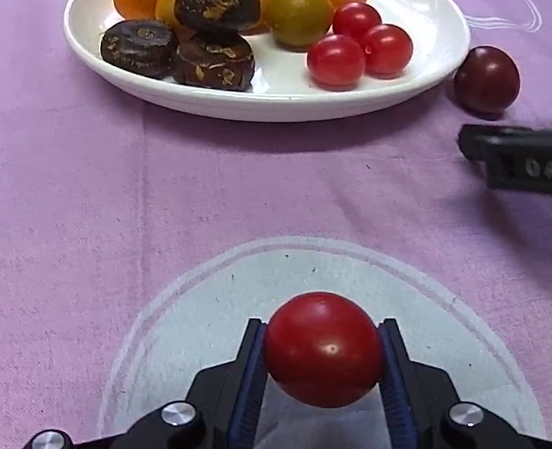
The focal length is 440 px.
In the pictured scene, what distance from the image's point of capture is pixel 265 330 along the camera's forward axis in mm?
116

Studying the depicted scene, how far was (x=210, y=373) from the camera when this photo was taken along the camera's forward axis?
9.8 centimetres

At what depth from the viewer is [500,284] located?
0.544ft

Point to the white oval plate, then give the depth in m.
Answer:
(426,8), 0.272 m

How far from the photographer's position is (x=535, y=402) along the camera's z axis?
135 mm

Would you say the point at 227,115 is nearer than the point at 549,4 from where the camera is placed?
Yes

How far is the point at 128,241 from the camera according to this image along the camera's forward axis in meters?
0.168

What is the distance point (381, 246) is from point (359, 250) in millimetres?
10

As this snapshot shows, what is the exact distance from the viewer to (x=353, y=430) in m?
0.131

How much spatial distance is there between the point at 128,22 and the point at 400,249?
18.1 cm

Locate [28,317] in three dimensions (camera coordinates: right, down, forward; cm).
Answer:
(-9.6, 3.5, 14.6)

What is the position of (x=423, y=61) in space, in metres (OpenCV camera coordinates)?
(0.088, -0.099, 0.239)

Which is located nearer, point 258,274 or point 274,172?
point 258,274

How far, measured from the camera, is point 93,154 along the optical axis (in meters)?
0.193

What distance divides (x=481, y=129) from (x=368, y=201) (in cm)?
7.0

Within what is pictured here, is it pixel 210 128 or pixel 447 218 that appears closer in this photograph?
pixel 447 218

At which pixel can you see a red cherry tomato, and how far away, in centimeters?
(322,349), 10.3 centimeters

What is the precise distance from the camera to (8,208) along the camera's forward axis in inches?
6.81

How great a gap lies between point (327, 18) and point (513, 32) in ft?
0.599
